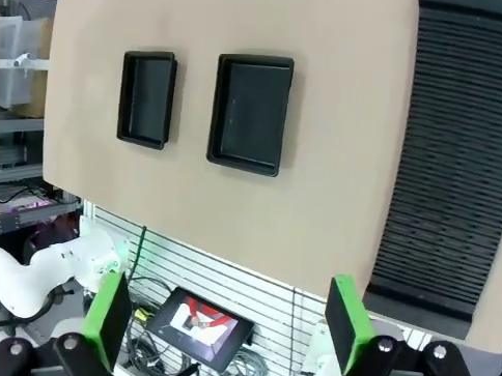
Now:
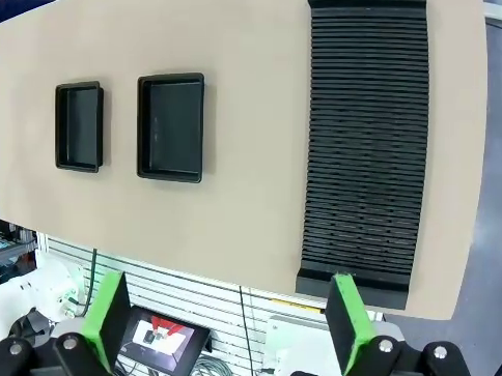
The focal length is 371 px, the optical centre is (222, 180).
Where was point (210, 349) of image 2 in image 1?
[250, 343]
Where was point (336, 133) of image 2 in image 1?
[430, 146]
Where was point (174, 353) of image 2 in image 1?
[213, 344]
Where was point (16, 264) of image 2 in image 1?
[54, 222]
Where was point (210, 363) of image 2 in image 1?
[247, 356]
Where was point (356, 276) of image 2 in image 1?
[424, 298]
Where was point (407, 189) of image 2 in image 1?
[490, 217]
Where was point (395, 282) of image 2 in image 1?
[460, 310]
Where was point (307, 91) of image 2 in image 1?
[405, 97]
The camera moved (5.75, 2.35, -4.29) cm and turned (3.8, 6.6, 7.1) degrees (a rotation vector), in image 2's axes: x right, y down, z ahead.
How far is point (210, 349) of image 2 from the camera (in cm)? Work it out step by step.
In image 1: (250, 343)
Lens distortion: too large to triangulate
Depth ≈ 88.3 cm
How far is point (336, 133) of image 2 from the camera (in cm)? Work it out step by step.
In image 1: (430, 146)
Lens distortion: too large to triangulate
Depth ≈ 53.3 cm
